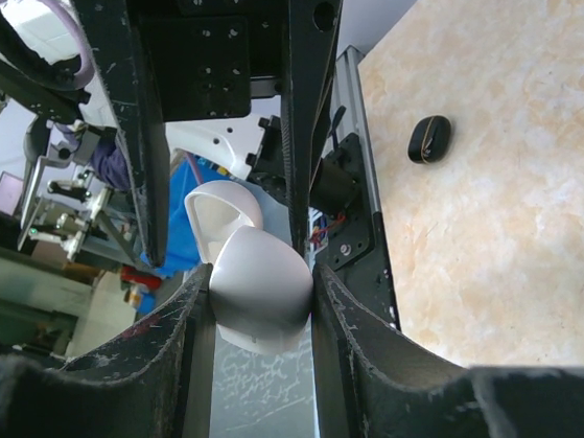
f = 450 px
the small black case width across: 1.5 inches
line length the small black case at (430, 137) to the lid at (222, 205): 15.0 inches
